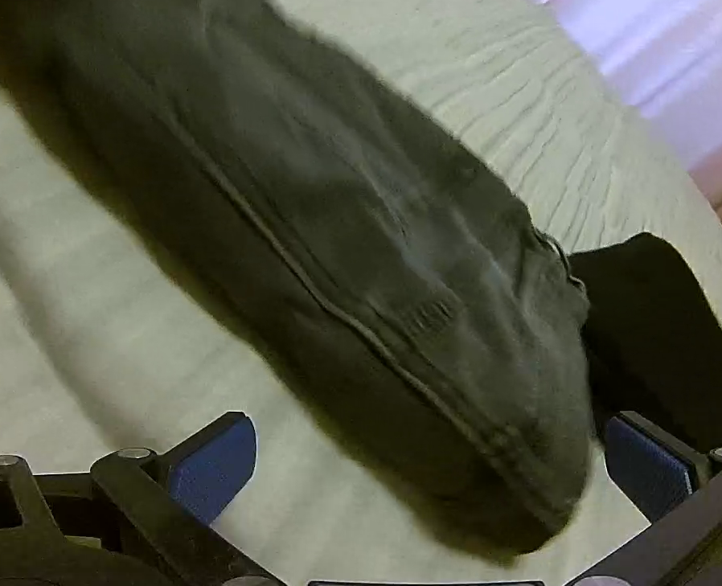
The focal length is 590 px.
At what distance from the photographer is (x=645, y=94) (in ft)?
5.221

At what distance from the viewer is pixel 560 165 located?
590 millimetres

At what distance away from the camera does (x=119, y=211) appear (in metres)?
0.193

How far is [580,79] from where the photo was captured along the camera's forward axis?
975 millimetres

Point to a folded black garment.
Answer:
(661,329)

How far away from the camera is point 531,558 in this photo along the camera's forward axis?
22.9 cm

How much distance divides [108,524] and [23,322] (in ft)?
0.301

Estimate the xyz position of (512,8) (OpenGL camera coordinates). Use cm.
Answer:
(26.2, 50.8, -96.5)

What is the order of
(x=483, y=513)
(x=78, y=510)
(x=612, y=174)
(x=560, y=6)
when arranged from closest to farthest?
1. (x=78, y=510)
2. (x=483, y=513)
3. (x=612, y=174)
4. (x=560, y=6)

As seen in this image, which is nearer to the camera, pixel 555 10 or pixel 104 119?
pixel 104 119

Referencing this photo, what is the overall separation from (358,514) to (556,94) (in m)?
0.741

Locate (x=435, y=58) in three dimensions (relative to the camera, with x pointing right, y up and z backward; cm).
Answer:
(6.8, 22.2, -53.7)

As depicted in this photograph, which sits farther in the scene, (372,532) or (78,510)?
(372,532)

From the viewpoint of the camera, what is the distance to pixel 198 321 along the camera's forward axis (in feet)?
0.631

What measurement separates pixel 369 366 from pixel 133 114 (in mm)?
115

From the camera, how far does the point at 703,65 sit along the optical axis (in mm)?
1483

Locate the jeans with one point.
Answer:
(346, 241)

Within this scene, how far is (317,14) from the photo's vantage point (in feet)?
1.381

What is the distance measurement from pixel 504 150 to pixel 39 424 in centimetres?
44.6
